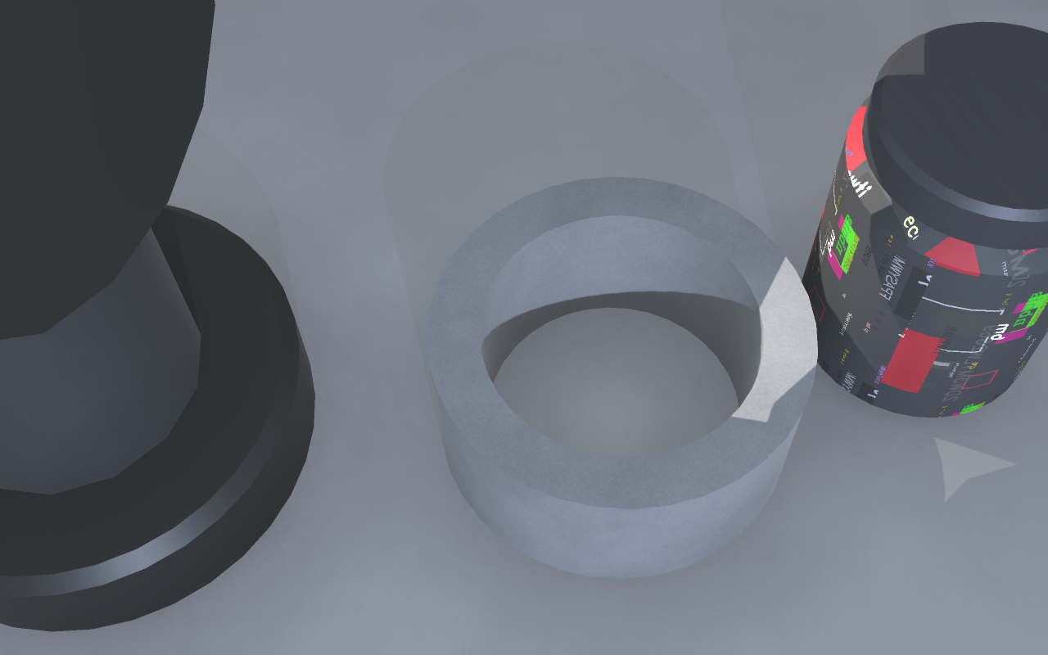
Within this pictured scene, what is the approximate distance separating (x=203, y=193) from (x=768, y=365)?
8.09 inches

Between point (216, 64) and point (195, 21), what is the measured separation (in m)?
0.208

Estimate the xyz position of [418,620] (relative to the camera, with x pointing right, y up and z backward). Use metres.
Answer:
(-0.029, -0.080, -0.333)

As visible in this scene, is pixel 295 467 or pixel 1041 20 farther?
pixel 1041 20

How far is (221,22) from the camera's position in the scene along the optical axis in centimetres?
45.8

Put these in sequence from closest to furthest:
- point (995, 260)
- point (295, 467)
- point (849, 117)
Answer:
point (995, 260) < point (295, 467) < point (849, 117)

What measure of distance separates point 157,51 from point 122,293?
6.8cm

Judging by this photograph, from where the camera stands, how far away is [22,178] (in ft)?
0.690

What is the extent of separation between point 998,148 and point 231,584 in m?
0.232

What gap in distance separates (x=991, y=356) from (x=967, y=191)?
6.4cm

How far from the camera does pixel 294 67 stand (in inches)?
17.50

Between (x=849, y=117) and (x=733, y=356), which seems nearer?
(x=733, y=356)

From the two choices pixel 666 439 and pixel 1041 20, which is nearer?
pixel 666 439

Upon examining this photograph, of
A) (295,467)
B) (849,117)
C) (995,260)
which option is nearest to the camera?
(995,260)

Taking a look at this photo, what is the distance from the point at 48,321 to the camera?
231mm

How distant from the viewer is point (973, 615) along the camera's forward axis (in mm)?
331

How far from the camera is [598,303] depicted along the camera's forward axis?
1.259 ft

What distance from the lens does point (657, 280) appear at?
36.9 centimetres

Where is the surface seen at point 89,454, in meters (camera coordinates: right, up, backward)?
(-0.110, -0.032, -0.307)

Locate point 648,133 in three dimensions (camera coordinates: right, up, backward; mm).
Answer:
(44, 68, -425)

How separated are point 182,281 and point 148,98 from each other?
0.395ft

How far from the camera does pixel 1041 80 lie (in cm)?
30.1

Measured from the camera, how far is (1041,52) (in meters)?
0.306
